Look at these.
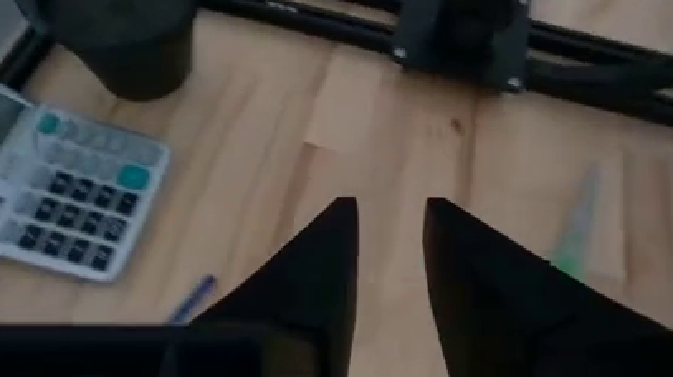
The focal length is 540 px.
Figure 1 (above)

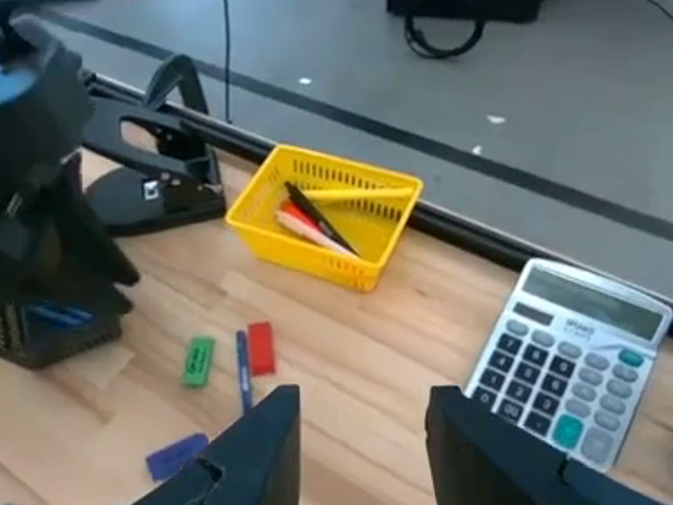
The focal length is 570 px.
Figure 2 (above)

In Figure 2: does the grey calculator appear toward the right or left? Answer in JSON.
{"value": "right"}
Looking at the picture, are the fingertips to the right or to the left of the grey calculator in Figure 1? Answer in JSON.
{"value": "right"}
